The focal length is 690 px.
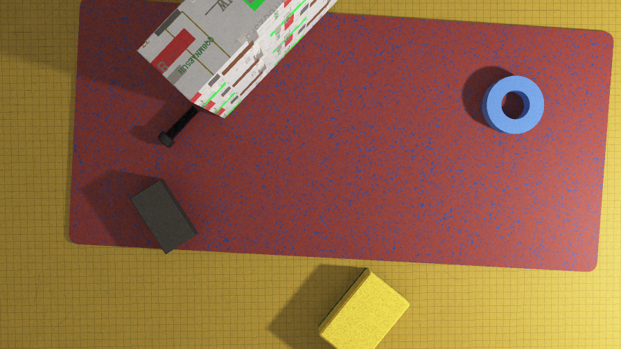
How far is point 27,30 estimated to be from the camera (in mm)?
766

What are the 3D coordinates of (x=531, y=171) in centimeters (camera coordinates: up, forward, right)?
(0.4, 78.9, 25.1)

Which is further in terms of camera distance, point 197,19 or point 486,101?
point 486,101

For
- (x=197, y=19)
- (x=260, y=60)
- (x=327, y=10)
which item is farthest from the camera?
(x=327, y=10)

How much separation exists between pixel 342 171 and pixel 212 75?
0.311 m

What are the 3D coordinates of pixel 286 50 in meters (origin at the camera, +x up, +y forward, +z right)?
(0.134, 0.750, -0.026)

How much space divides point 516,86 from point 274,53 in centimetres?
27.8

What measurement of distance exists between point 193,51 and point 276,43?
15.3 cm

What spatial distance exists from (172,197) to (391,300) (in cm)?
26.4

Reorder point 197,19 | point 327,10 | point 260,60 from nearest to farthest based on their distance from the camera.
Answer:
point 197,19, point 260,60, point 327,10

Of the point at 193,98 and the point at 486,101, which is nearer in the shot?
the point at 193,98

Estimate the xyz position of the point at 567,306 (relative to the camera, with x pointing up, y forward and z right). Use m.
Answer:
(-0.152, 0.799, 0.295)

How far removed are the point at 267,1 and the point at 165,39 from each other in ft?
0.255

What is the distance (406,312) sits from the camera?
0.793 meters

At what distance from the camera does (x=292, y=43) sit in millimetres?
736

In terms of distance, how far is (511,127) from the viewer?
76.7cm

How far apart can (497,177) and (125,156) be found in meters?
0.418

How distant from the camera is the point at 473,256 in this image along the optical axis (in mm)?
790

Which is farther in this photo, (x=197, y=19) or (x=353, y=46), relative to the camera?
(x=353, y=46)

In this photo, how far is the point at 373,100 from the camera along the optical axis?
30.70 inches

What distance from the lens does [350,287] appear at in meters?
0.784

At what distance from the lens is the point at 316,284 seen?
78.8cm

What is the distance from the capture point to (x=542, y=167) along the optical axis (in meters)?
0.789
